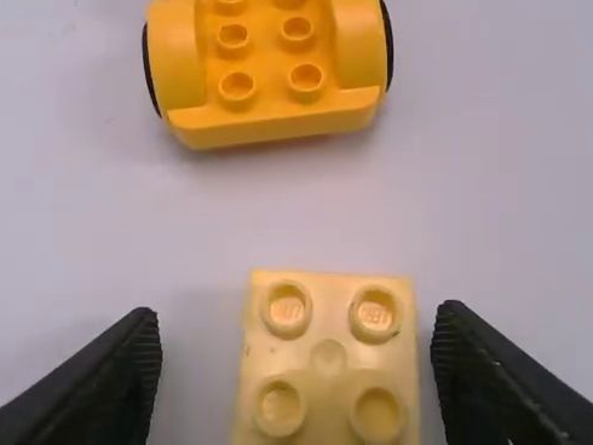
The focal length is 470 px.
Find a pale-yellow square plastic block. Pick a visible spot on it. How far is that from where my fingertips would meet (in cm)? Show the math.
Where the fingertips would meet: pixel (298, 330), depth ≈ 9.5 cm
Pale-yellow square plastic block: pixel (328, 379), depth ≈ 8.2 cm
Ahead = object depth − fingertip depth = 8.2 − 9.5 = -1.3 cm
Right of the fingertips ≈ 0.5 cm
Down from the fingertips ≈ 0.4 cm
Total distance = √(ahead² + right² + down²) = √((-1.3)² + 0.5² + 0.4²) = 1.4 cm
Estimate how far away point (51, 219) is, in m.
0.120
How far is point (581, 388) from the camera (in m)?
0.099
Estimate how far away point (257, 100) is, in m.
0.112
